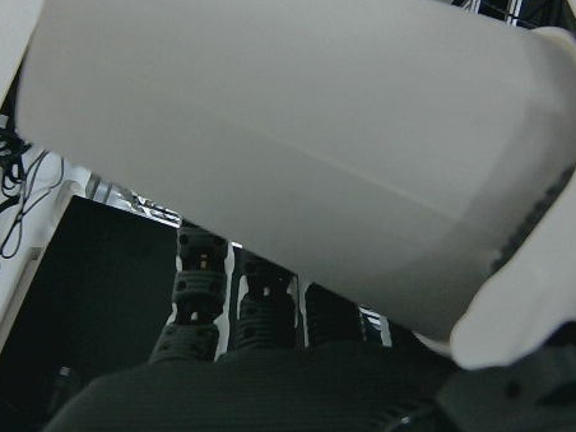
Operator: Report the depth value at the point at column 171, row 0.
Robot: 105 mm.
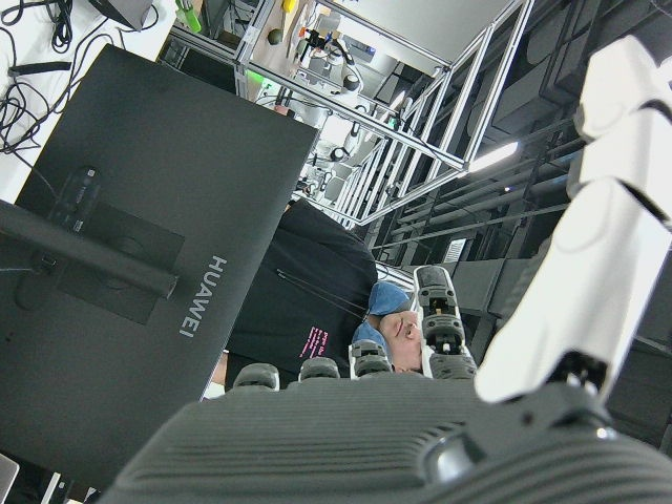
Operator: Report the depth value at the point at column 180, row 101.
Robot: 652 mm.
